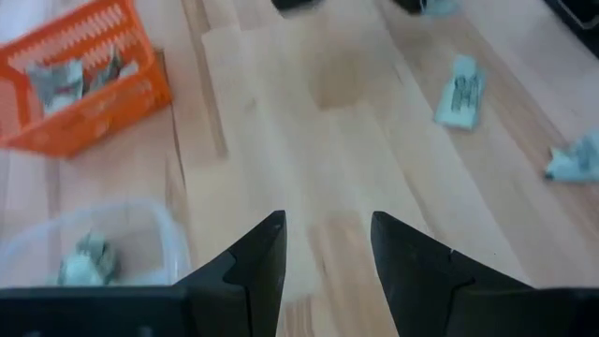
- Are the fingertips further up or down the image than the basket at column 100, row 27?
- Down.
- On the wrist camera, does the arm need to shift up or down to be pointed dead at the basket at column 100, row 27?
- Up.
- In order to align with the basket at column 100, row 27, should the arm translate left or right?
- Left.
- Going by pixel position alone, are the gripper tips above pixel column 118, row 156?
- No.
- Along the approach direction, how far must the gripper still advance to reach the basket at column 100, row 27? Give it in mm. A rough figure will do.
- Approx. 235 mm.
